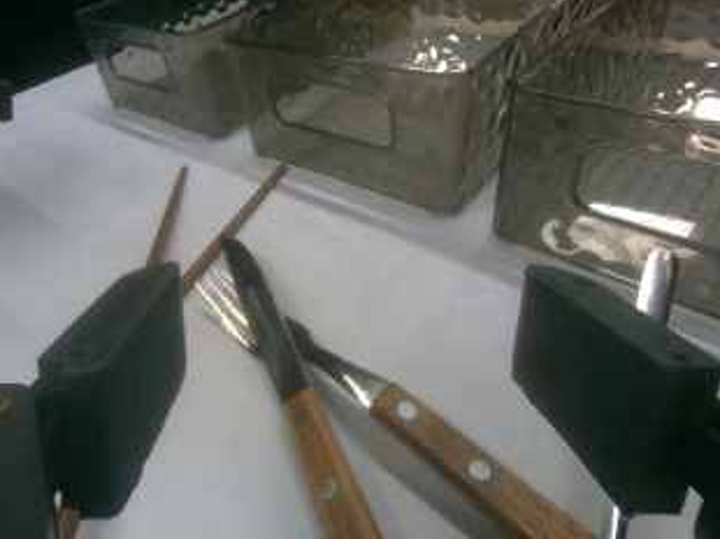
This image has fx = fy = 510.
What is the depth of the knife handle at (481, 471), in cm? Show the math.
Actual span ≈ 1.3 cm
Edges: (464, 494), (492, 459)
Apparent span = √((492 - 464)² + (494 - 459)²) = 45 px
Distance from the camera = focal length × actual span / apparent span = 510 × 1.3 / 45 = 14.7 cm
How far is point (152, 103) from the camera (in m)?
0.392
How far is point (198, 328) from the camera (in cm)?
22.9
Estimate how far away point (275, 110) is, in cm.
30.0
